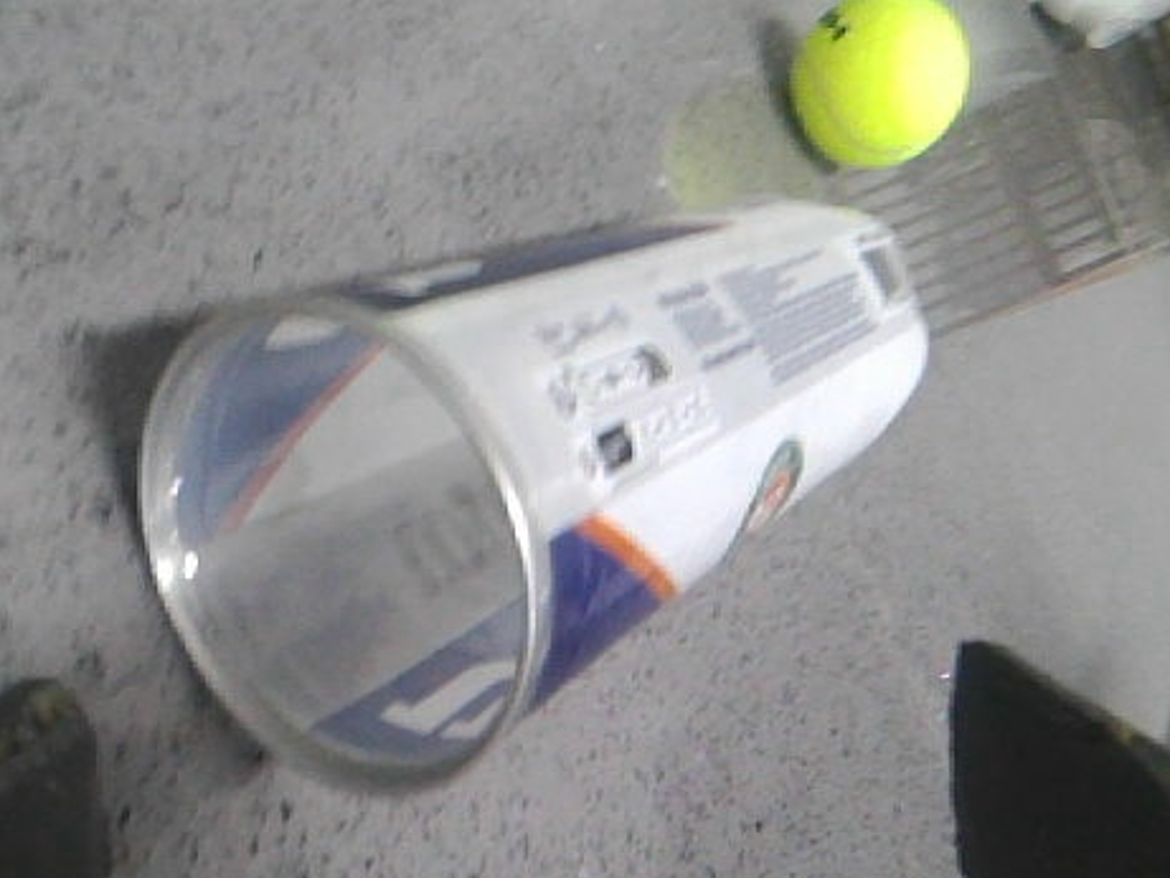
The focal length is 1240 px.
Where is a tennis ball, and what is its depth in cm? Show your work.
Pixel: (881, 72)
Opposite edges: (793, 76), (968, 76)
Apparent size = 968 − 793 = 175 px
Actual size ≈ 6.6 cm
Depth = focal length × actual size ÷ apparent size = 1240 × 6.6 ÷ 175 = 46.8 cm
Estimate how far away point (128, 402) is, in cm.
21.4
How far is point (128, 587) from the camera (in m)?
0.202
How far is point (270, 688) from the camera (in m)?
0.210
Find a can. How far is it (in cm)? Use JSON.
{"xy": [650, 432], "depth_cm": 19.4}
